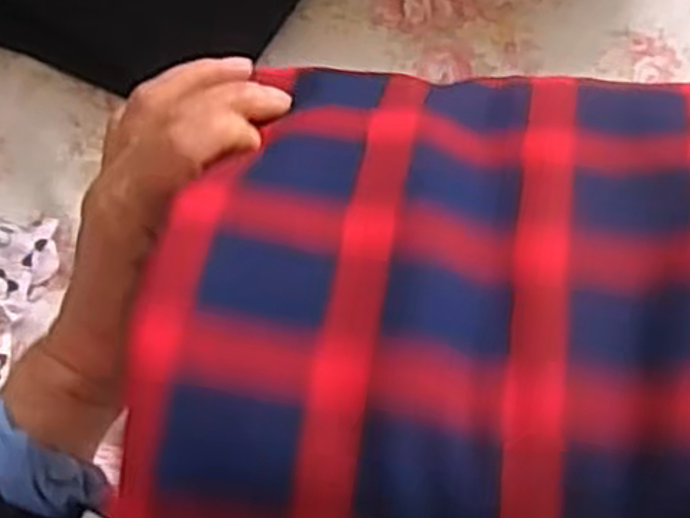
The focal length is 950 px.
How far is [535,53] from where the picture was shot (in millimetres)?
688

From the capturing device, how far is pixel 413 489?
27.6cm

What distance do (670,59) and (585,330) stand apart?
445 mm

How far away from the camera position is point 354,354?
0.980 feet

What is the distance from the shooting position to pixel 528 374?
0.939 feet

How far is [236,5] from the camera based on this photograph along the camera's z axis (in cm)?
82.2

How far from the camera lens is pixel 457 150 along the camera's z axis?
1.172 feet

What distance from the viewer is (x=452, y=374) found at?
0.291 m

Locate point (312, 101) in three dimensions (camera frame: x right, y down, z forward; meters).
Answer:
(-0.012, -0.066, 0.407)

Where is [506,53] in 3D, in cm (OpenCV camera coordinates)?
(12.1, -15.1, 69.3)

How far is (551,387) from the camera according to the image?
11.13 inches

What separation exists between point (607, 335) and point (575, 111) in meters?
0.118

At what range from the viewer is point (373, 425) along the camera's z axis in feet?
0.936

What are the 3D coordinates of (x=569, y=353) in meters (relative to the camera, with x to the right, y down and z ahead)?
(0.071, 0.030, 0.288)
